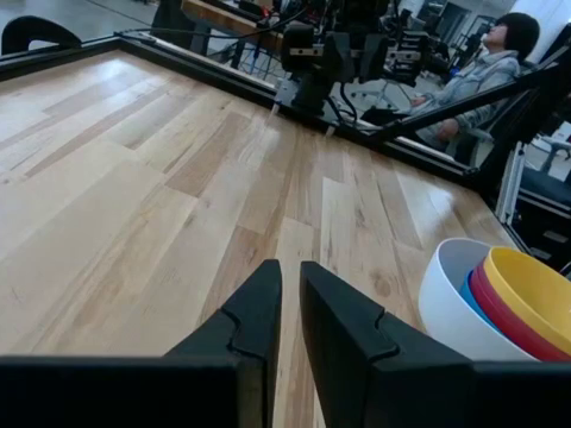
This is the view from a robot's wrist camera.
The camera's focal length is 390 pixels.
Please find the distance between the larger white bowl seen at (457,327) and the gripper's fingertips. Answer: It's 235 millimeters.
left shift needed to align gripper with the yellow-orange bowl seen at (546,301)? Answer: no
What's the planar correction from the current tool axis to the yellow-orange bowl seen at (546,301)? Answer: The gripper should go 254 millimeters right and 136 millimeters down.
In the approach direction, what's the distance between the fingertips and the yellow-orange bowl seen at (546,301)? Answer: Approx. 207 millimeters.
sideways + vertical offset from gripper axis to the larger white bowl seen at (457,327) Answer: The alignment correction needed for the larger white bowl seen at (457,327) in the gripper's frame is 139 millimeters right and 120 millimeters down.
